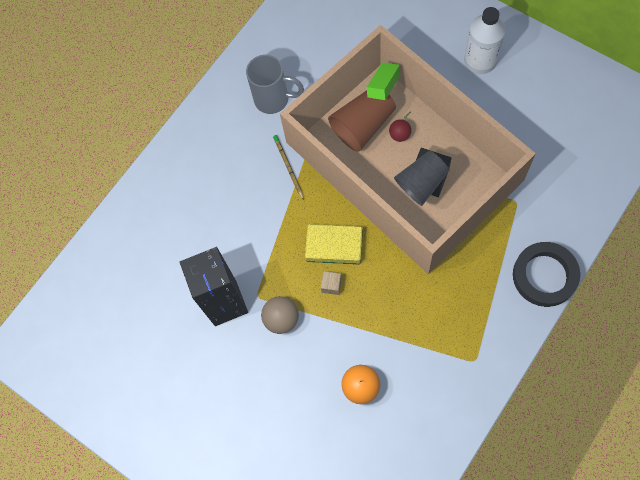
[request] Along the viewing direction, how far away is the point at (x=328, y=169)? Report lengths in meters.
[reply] around 1.51 m
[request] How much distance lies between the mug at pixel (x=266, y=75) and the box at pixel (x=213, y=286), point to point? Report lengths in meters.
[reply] around 0.51 m
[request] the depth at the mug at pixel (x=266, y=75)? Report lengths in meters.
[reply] around 1.61 m
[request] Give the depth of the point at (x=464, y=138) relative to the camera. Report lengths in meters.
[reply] around 1.58 m
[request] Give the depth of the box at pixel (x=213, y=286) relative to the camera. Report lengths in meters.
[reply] around 1.31 m
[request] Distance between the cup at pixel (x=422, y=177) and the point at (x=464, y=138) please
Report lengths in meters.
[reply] around 0.19 m
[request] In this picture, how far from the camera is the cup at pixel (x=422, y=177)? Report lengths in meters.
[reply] around 1.44 m
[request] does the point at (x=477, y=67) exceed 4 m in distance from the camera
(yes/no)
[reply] no
